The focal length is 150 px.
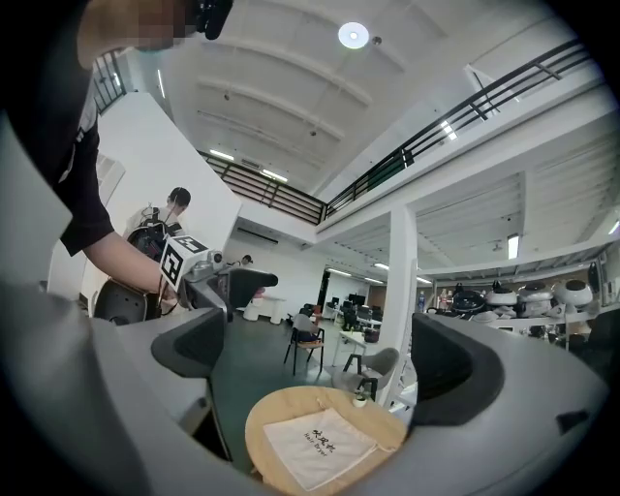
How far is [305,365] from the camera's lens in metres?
1.913

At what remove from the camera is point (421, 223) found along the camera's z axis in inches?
85.69

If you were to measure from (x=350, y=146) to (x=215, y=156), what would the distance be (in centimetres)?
363.9

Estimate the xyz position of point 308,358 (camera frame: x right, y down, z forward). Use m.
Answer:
(-0.072, 1.918, 2.072)

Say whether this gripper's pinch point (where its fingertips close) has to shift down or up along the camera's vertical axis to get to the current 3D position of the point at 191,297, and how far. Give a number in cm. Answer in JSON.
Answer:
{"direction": "down", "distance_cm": 2.6}

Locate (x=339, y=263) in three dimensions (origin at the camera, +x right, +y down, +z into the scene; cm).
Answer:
(104.2, 81.8, 567.2)

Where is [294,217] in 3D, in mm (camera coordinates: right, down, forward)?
(-466, -634, 3590)

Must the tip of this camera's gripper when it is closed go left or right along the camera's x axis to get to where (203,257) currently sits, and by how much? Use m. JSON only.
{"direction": "left", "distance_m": 0.189}

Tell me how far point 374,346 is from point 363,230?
80.39 inches

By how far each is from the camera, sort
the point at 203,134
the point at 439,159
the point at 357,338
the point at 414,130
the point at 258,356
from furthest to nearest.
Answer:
1. the point at 203,134
2. the point at 414,130
3. the point at 357,338
4. the point at 258,356
5. the point at 439,159

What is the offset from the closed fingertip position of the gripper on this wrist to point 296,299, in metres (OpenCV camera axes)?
(-0.476, 1.666, 4.172)

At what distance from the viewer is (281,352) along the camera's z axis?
218.7 centimetres

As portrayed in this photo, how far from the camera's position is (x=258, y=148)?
491.6 centimetres

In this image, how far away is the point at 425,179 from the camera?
134.2cm

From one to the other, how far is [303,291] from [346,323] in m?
1.697

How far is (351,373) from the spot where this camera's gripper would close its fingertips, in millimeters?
1696

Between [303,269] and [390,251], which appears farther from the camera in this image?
[303,269]

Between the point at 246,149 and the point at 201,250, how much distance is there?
6.486 m

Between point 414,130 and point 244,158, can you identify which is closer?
point 414,130

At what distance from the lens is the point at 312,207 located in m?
3.945

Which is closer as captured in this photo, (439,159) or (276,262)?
(439,159)

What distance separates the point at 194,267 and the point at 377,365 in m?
1.660

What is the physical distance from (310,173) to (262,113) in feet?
9.705

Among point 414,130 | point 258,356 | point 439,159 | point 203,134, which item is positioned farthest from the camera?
point 203,134

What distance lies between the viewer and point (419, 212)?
1950 mm

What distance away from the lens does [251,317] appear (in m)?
3.416

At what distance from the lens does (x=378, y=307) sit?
5924mm
